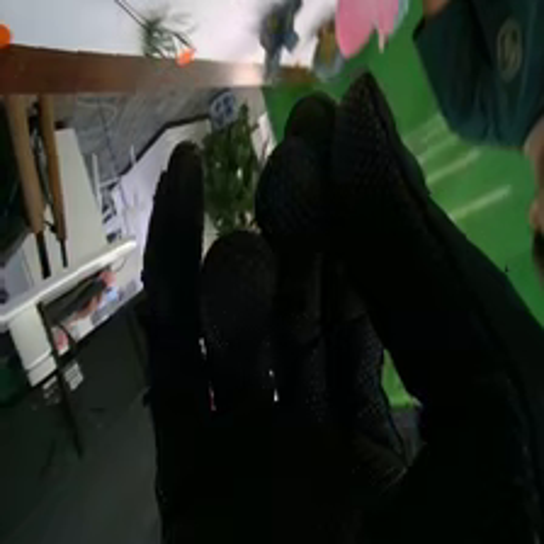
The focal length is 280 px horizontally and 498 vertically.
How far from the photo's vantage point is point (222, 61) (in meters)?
0.229

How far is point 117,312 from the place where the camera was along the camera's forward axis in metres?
0.720

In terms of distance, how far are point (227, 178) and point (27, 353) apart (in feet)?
7.378

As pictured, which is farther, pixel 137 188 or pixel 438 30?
pixel 137 188

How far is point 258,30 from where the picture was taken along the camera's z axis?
0.728 ft

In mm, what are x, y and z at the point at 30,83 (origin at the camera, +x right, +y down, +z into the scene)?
(-126, -54, 140)

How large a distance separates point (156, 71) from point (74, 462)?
62.3cm

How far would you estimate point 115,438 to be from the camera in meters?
0.660

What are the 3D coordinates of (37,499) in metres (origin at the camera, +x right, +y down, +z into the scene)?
(-0.477, 0.259, 0.548)

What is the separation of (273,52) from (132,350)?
26.10 inches

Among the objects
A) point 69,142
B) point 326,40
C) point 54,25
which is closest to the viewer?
point 54,25

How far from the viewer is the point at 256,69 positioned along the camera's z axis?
269mm

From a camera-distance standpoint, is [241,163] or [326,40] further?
[241,163]

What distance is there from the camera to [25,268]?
1.210m

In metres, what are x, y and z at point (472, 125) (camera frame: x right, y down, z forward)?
(0.532, -0.220, 0.732)

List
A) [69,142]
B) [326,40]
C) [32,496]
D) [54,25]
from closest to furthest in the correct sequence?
[54,25] < [326,40] < [32,496] < [69,142]

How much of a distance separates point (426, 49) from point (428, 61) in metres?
0.020

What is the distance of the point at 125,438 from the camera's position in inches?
26.56

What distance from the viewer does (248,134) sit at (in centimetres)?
269.3

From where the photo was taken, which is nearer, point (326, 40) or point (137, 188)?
point (326, 40)

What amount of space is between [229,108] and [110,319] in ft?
7.142

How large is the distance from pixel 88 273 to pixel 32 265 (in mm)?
852

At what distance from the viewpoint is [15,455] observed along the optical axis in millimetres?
537
